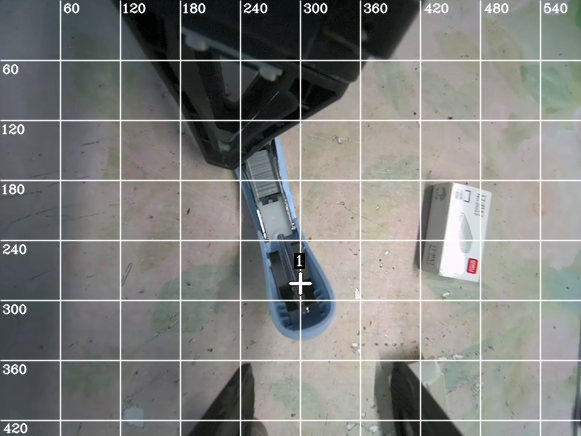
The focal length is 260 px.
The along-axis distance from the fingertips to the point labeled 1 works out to 44 millimeters.
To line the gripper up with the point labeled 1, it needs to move 9 millimeters left.
